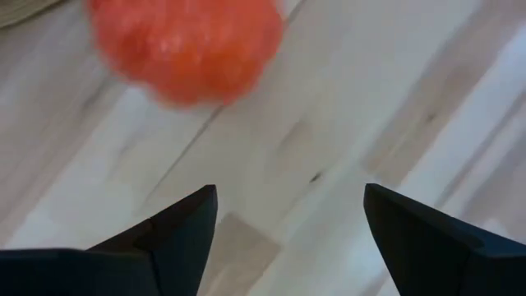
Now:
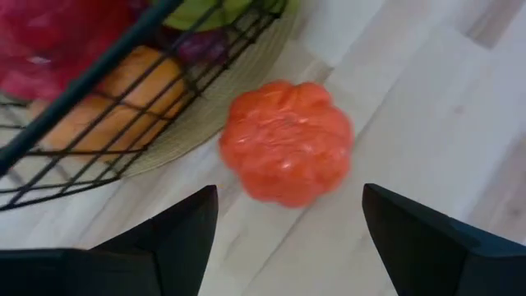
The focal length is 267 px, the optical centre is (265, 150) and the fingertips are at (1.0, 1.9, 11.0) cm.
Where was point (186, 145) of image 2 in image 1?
[25, 7]
